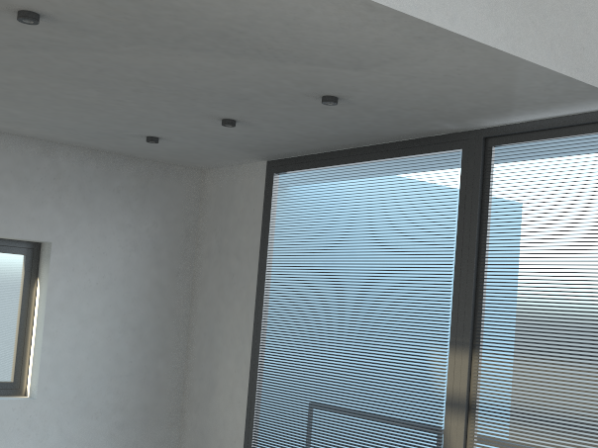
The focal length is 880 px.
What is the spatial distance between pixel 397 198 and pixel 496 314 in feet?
3.49

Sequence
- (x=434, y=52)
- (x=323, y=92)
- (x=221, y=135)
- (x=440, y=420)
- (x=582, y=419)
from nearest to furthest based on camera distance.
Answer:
(x=434, y=52) < (x=582, y=419) < (x=323, y=92) < (x=440, y=420) < (x=221, y=135)

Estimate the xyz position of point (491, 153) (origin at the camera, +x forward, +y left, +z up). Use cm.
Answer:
(466, -103, 38)

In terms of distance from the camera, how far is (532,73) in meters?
3.62

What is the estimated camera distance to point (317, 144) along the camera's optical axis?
5578 mm

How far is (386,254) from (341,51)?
188cm

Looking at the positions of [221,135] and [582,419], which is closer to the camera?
[582,419]

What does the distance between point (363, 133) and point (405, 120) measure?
0.46 metres

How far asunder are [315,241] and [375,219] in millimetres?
598

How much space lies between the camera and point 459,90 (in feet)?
13.1

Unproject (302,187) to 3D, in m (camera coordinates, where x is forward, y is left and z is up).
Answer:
(5.98, -0.03, 0.25)

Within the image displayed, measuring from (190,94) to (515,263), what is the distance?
187 centimetres

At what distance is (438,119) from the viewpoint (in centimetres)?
459

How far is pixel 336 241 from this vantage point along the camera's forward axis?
5615mm

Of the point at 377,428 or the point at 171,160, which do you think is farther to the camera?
the point at 171,160

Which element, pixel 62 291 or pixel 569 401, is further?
pixel 62 291

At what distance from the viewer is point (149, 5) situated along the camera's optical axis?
10.6 ft

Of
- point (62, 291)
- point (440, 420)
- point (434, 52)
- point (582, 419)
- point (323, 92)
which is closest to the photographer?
point (434, 52)

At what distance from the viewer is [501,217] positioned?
455 cm

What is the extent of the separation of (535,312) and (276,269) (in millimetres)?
2213

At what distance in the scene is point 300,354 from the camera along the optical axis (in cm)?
577

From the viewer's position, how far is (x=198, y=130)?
17.8 ft

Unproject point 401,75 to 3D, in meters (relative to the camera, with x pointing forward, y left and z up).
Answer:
(3.83, -0.45, 0.65)
